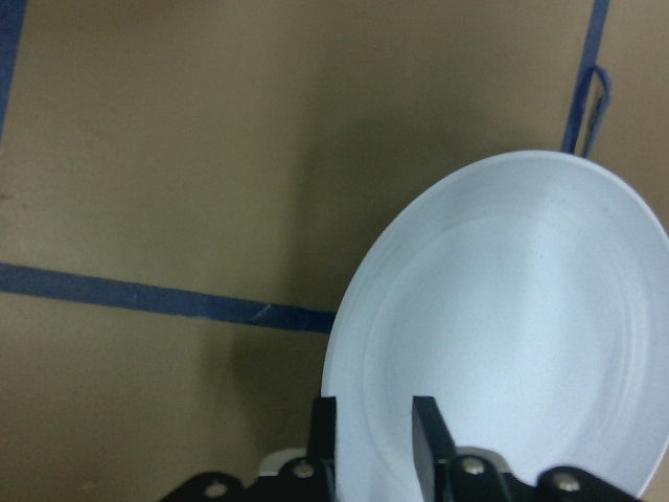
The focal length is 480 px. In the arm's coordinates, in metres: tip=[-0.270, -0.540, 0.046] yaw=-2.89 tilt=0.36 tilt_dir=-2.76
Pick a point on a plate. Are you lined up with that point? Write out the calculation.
Plate: pixel (509, 300)
Going straight down, the gripper lands at: (338, 392)
Error right in the image: about 0.092 m
Error up in the image: about 0.028 m
Image right, in the arm's axes = (cos(yaw), sin(yaw)) = (cos(-2.89), sin(-2.89)) = (-0.969, -0.249)
Image up, in the arm's axes = (-sin(yaw), cos(yaw)) = (0.249, -0.969)
Move = error right * image right + error up * image up = 0.092 * (-0.969, -0.249) + 0.028 * (0.249, -0.969) = (-0.082, -0.050) m
Target = tip + move = (-0.270, -0.540) + (-0.082, -0.050) = (-0.352, -0.590) m
Length of the move = sqrt((-0.082)^2 + (-0.050)^2) = 0.096 m
Lined up (within 0.02 m)? 0.096 >= 0.02, so no
